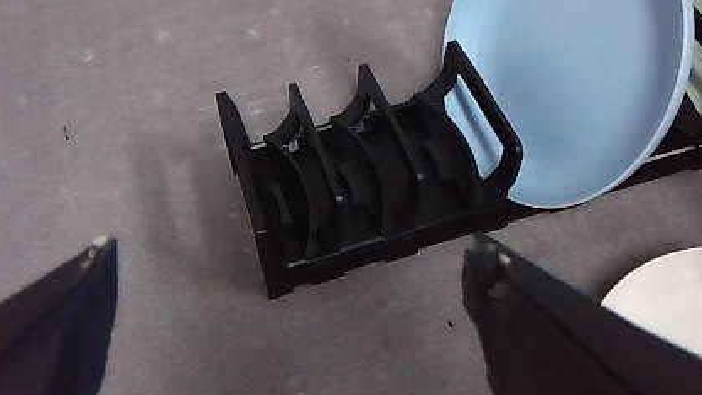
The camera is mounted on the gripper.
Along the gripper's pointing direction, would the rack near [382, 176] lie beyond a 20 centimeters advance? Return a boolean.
true

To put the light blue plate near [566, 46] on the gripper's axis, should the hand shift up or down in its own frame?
down

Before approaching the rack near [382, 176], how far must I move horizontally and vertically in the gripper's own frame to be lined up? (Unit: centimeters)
6.2 centimeters to the right and 15.9 centimeters down

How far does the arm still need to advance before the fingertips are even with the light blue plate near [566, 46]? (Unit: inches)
14.8 inches

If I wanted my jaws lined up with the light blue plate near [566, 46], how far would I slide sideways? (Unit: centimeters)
18.1 centimeters to the right

